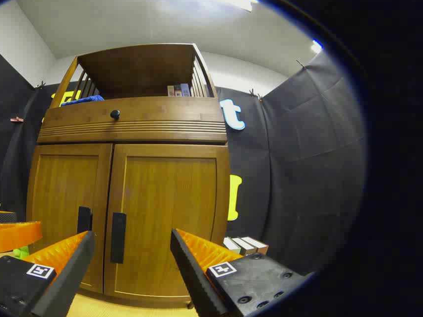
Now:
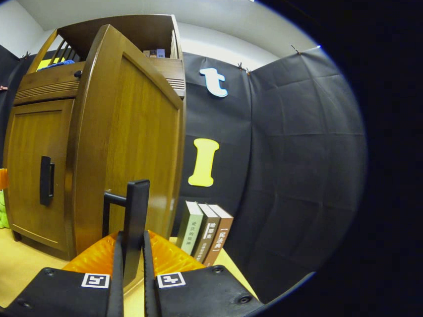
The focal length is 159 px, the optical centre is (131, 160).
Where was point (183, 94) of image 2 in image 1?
[224, 138]
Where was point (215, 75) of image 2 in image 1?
[232, 106]
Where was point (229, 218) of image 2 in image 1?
[264, 247]
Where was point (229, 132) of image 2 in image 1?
[250, 165]
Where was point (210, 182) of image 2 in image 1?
[235, 216]
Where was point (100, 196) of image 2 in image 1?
hidden
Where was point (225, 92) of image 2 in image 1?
[243, 124]
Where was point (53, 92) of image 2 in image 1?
[86, 133]
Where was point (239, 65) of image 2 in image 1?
[251, 92]
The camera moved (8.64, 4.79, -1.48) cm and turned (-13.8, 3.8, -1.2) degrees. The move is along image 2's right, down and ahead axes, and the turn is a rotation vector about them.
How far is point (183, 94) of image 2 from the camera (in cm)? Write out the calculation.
Same point in image 1: (224, 138)
Lens distortion: too large to triangulate
Depth by eye: about 33.7 cm
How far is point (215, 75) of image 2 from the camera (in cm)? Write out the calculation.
Same point in image 1: (232, 106)
Lens distortion: too large to triangulate
Depth by eye: about 86.2 cm
